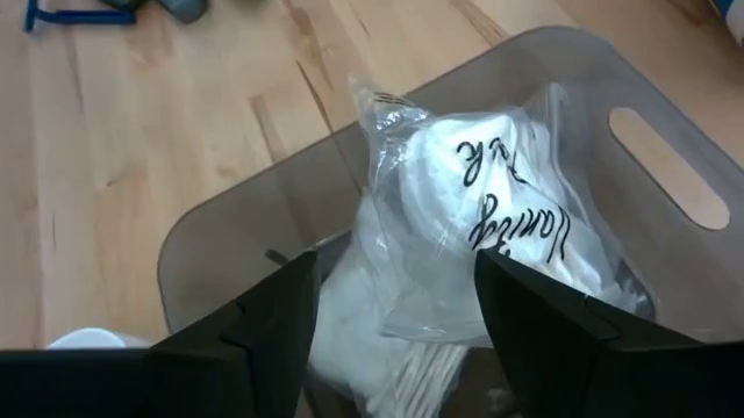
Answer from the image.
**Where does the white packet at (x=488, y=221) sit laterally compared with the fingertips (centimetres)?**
right 3

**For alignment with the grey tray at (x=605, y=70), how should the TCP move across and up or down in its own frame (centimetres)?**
right 8 and up 5

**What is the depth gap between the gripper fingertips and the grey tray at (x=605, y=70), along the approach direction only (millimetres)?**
57

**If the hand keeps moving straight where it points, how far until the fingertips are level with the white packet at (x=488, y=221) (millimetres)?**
26

